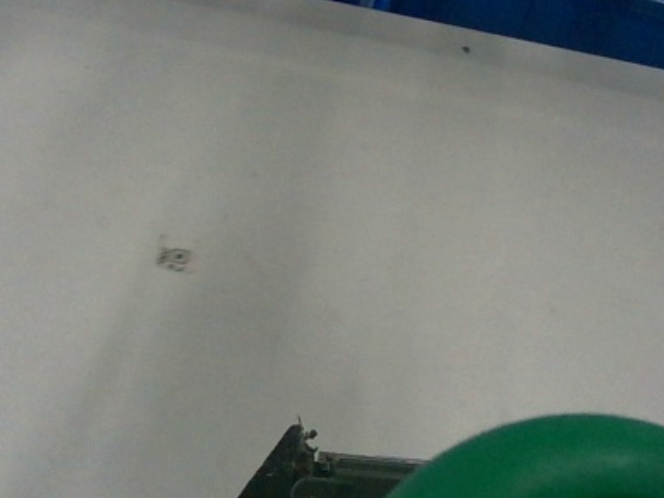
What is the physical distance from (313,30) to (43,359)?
264 millimetres

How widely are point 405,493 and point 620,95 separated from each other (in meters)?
0.42

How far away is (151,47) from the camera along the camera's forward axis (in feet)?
1.35

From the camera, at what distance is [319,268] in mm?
317

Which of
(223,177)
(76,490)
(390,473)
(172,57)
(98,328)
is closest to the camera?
(390,473)

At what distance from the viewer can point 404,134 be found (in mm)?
384

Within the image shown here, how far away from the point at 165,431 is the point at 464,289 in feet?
0.48

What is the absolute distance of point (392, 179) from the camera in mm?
361

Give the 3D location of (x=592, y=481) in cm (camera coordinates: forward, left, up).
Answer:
(6.1, -2.4, -2.1)

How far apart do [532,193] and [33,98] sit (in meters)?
0.27

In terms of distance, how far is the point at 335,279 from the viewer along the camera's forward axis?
31.4 centimetres

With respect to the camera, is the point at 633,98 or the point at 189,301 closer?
the point at 189,301

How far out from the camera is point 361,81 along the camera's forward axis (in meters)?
0.41

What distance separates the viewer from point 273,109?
0.39m

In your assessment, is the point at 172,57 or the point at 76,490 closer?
the point at 76,490

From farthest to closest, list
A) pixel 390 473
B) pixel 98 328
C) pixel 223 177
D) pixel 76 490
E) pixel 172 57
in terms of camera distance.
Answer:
pixel 172 57 → pixel 223 177 → pixel 98 328 → pixel 76 490 → pixel 390 473

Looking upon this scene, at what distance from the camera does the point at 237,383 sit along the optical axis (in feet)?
0.90

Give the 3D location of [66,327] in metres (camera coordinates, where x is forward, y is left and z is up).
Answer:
(0.283, 0.107, -0.032)

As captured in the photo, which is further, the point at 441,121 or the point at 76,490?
the point at 441,121

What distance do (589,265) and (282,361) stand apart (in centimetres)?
16.2

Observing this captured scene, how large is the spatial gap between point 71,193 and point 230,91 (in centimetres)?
10.9

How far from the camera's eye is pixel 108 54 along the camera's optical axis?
40.4 cm

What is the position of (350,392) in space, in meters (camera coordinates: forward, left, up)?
(0.276, -0.008, -0.058)
